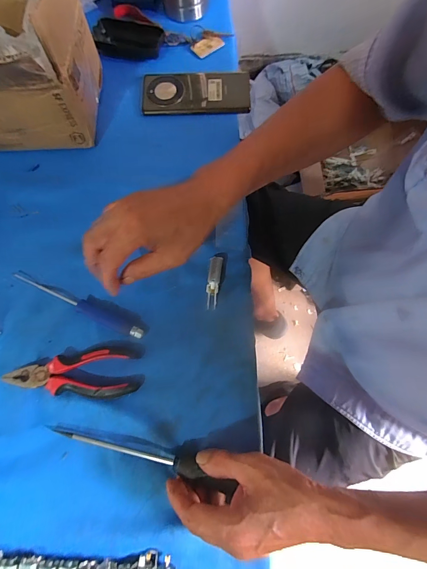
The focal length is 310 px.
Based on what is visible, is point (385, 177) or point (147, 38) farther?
point (385, 177)

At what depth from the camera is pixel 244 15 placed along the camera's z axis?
795mm

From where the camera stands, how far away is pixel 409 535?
254 mm

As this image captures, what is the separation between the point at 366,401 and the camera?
0.450m

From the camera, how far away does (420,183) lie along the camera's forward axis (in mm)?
284

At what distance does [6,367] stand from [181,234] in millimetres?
279

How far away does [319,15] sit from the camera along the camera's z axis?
81.9cm

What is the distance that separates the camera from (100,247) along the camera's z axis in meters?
0.304

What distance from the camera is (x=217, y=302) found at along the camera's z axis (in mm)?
385

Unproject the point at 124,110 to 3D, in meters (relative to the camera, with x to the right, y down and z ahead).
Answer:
(-0.134, -0.262, 0.463)

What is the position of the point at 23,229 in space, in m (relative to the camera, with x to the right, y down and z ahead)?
(-0.262, -0.076, 0.424)

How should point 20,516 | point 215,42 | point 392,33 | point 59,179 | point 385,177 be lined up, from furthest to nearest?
1. point 385,177
2. point 215,42
3. point 59,179
4. point 20,516
5. point 392,33

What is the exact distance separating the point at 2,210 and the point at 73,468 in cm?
35.2

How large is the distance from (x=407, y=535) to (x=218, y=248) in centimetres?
33.4

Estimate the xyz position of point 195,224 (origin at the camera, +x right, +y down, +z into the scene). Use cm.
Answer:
(-1.7, -5.8, 29.6)

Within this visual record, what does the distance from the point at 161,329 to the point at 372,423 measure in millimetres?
332

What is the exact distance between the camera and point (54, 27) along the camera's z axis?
33.0cm

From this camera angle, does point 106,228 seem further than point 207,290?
No

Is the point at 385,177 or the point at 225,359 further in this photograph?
the point at 385,177

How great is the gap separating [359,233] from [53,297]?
0.434 m

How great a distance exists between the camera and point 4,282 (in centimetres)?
40.1

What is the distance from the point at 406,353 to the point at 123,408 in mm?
322

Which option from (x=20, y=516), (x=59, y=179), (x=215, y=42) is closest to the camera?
(x=20, y=516)
